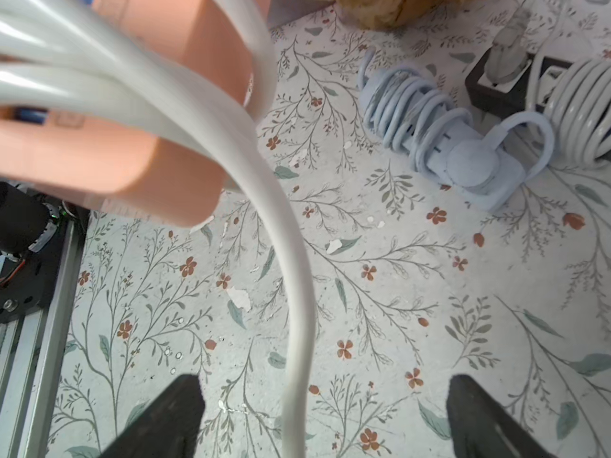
### After turning this image a quarter turn clockwise, is the pale blue power strip at column 430, row 129 below or above the black power strip at column 604, row 115?
Above.

### Imagine a barrier running down the right edge of the frame. Which would be nearer to it sideways, the black power strip at column 604, row 115 or the pale blue power strip at column 430, row 129?
The black power strip.

